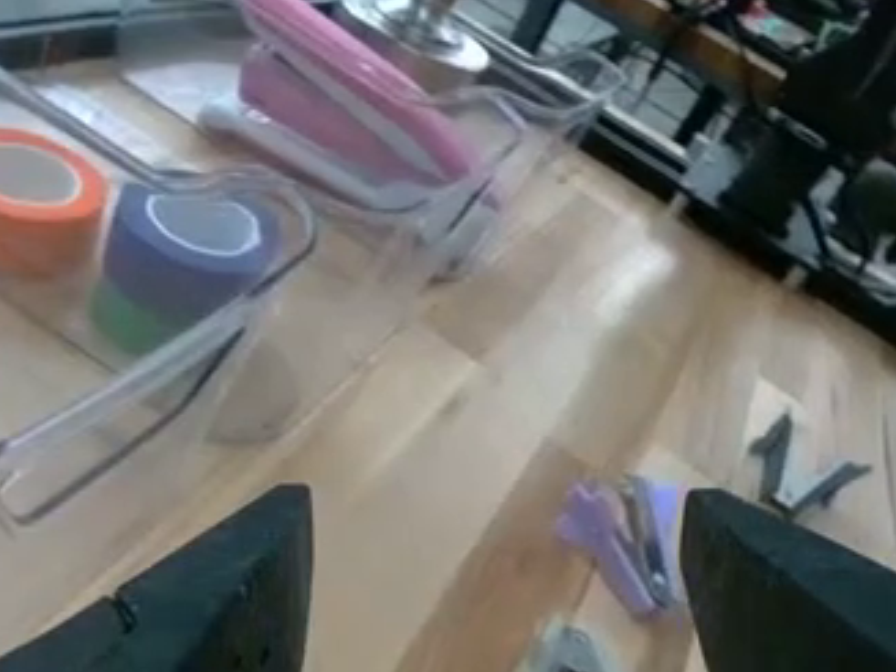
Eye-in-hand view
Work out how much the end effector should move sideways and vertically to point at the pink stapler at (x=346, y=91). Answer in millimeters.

49 millimetres left, then 44 millimetres up

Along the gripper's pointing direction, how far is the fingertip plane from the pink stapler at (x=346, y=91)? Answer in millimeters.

About 377 millimetres

